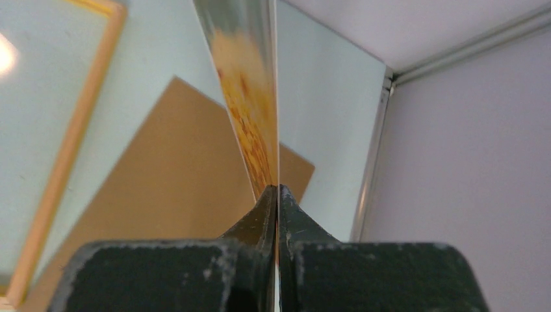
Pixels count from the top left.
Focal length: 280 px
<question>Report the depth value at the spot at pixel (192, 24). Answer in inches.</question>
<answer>18.8 inches</answer>
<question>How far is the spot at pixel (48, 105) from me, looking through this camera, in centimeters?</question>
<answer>38.6 centimeters</answer>
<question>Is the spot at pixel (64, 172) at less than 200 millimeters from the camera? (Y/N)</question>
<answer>N</answer>
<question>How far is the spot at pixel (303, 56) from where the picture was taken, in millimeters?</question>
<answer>567 millimeters</answer>
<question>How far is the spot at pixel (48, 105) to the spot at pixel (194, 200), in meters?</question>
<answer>0.243 meters</answer>
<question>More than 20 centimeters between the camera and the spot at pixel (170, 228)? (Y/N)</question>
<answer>Y</answer>
